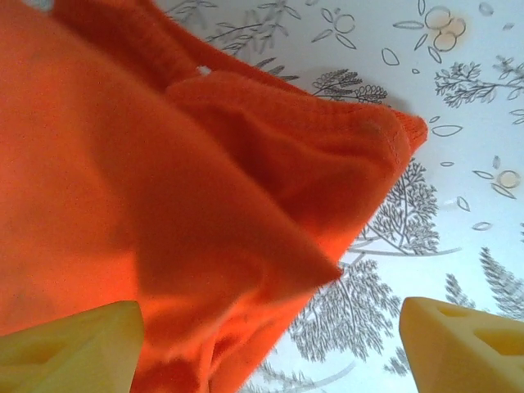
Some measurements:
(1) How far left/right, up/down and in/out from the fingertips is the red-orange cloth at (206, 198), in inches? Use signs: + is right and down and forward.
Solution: -0.8, -1.0, 1.0
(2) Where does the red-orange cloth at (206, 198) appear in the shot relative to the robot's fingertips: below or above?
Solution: above
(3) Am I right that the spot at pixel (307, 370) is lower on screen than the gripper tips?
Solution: yes
